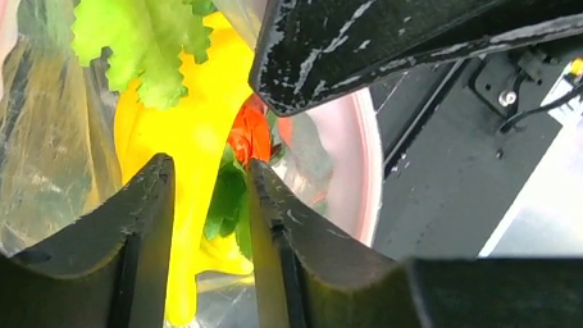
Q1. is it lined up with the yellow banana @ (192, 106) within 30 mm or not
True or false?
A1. True

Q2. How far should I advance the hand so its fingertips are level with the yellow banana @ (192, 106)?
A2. Approx. 29 mm

